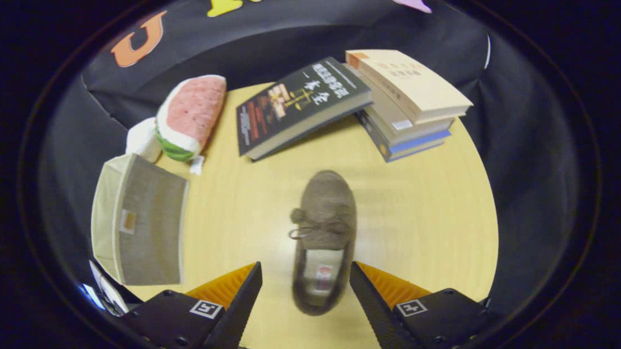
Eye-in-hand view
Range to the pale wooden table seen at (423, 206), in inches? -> 10.6 in.
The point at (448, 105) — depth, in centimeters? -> 21.2 cm.
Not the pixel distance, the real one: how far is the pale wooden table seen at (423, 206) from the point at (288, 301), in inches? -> 11.8 in.
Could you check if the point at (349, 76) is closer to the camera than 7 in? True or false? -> False.
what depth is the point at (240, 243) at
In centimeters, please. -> 28.2 cm.
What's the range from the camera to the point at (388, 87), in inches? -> 10.5 in.
